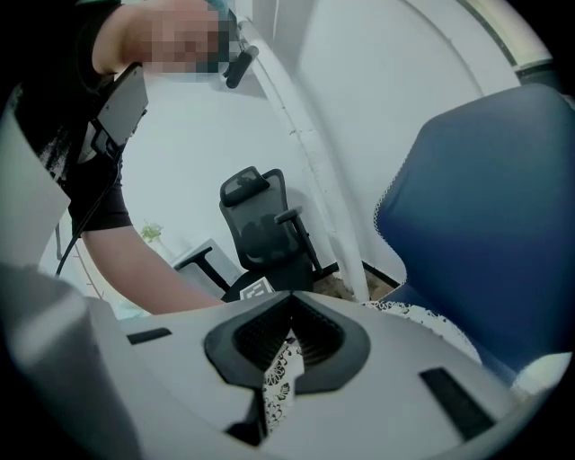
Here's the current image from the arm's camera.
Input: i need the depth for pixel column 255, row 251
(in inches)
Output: 36.0 inches
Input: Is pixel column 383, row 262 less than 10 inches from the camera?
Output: no
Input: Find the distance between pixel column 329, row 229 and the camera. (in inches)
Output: 31.4 inches
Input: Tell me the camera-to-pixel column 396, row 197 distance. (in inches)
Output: 9.9 inches
